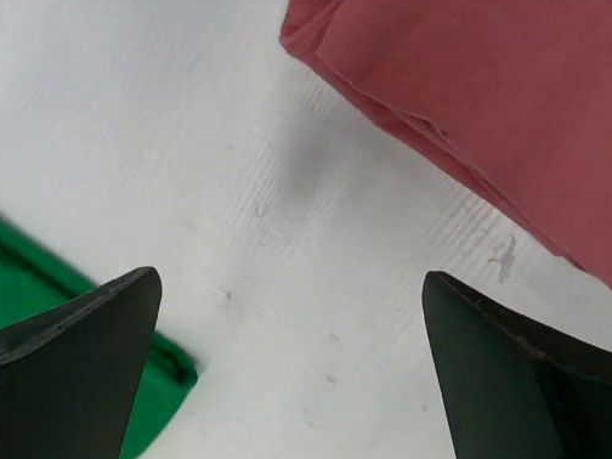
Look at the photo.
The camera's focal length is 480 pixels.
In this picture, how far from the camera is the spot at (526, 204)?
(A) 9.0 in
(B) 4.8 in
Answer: A
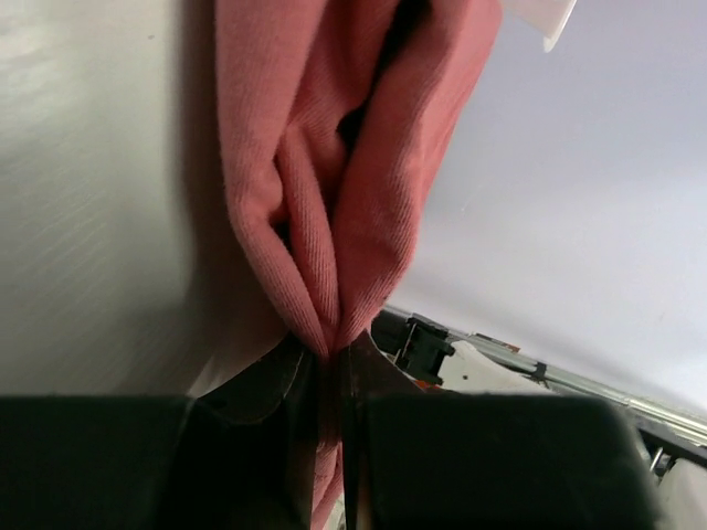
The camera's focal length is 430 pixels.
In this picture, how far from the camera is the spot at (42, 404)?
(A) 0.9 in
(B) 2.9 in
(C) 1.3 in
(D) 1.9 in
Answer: C
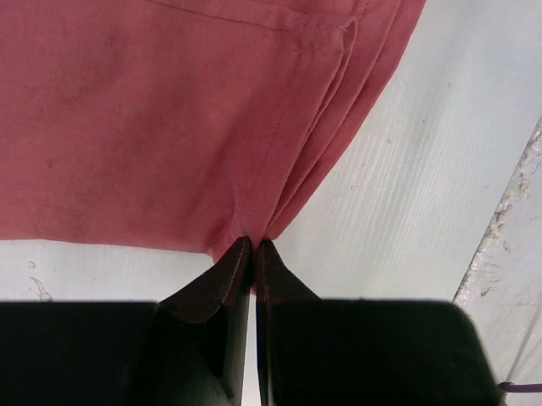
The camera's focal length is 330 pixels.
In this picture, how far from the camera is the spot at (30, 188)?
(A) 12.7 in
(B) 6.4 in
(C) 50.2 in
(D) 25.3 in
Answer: B
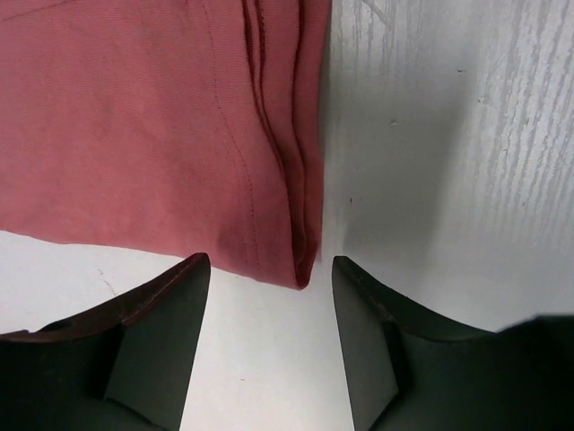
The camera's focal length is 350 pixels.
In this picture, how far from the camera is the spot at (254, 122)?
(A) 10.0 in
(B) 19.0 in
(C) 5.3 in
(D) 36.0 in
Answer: C
